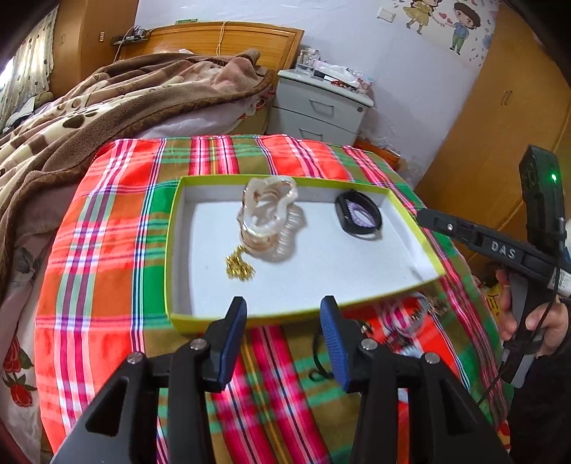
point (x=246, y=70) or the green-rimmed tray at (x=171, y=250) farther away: Point (x=246, y=70)
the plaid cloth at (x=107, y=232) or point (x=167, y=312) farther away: The plaid cloth at (x=107, y=232)
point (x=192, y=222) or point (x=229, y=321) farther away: Point (x=192, y=222)
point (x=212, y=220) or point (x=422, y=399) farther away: Point (x=212, y=220)
